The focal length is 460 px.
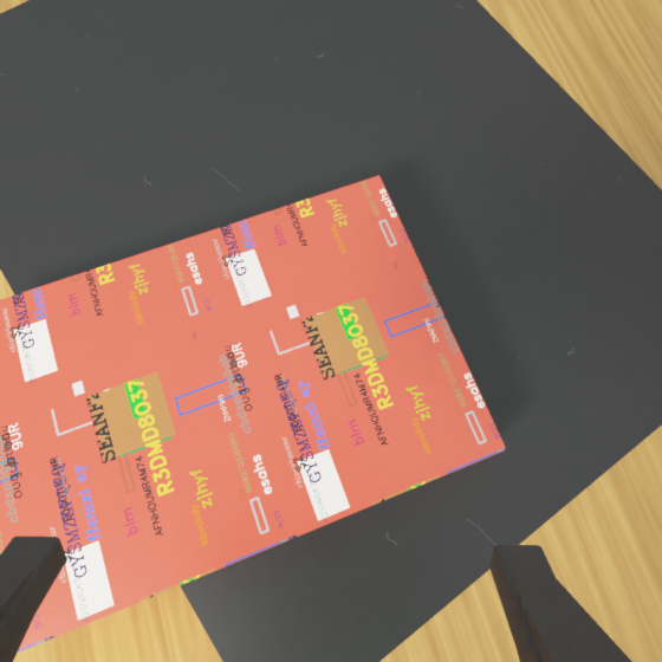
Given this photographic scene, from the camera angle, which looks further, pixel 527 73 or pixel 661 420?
pixel 527 73

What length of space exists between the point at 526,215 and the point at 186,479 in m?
0.211

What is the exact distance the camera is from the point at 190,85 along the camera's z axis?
26.2 cm

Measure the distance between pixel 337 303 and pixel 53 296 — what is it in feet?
0.407

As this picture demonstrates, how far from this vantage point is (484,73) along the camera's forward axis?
0.269 m

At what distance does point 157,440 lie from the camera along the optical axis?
0.187 metres

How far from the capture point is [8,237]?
0.772 feet

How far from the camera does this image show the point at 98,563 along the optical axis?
0.175 m

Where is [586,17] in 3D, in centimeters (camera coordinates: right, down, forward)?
(15.6, -19.1, 28.2)

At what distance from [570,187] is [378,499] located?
19.4 cm

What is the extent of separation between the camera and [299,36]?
273 mm

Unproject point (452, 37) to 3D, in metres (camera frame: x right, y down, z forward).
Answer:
(0.072, -0.175, 0.275)

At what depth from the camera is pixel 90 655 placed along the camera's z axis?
189mm

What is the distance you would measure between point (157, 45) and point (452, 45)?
172 millimetres

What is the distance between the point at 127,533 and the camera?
17.8 centimetres

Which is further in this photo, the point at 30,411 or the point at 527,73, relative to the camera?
the point at 527,73

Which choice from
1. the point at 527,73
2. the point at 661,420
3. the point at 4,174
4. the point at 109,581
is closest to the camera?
the point at 109,581

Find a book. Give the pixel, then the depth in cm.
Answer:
(226, 398), 19.2 cm
